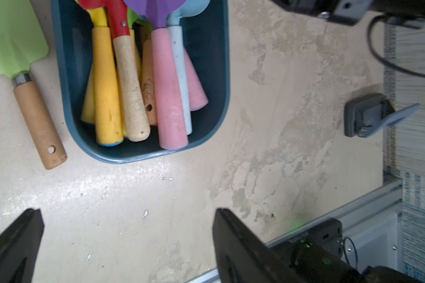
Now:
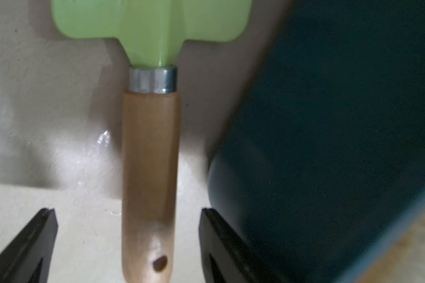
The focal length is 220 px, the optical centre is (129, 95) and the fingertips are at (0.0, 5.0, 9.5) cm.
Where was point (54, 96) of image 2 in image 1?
out of view
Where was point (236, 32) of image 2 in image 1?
[46, 51]
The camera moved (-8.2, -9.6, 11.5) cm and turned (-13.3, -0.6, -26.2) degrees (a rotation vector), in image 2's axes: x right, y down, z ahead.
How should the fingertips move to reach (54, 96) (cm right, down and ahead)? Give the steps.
In image 1: out of view, so can't triangulate
Depth by eye ≈ 8.8 cm
Right of the camera = (x - centre x) × depth / focal length = (54 - 129) × 8.8 / 220 = -3.0 cm
Down from the camera = (y - centre y) × depth / focal length = (96 - 95) × 8.8 / 220 = 0.0 cm
Offset = (right, down, depth) - fingertips = (-3.0, 0.0, 8.8) - (0.0, 5.0, 9.5) = (-3.0, -5.0, -0.7) cm
Between the fingers? no
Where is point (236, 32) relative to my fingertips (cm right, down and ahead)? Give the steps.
In image 1: (46, 51)
Lens distortion: small
Without the rotation = (46, 51) rotated by (13.3, 0.6, 26.2) degrees = (83, -40)
Shift in x = 83 - 236 = -153 px
Pixels from centre = 83 - 129 = -46 px
Depth = (focal length × move right - pixels from centre × move ahead) / shift = (220 × (-8.2) - (-46) × 11.5) / (-153) = (-1804 - (-529)) / (-153) = -1275 / (-153) = 8.3 cm
Right of the camera = (x - centre x) × depth / focal length = (236 - 129) × 8.3 / 220 = 4.0 cm
Down from the camera = (y - centre y) × depth / focal length = (32 - 95) × 8.3 / 220 = -2.4 cm
Offset = (right, down, depth) - fingertips = (4.0, -2.4, 8.3) - (0.0, 5.0, 9.5) = (4.0, -7.4, -1.2) cm
Between the fingers? no
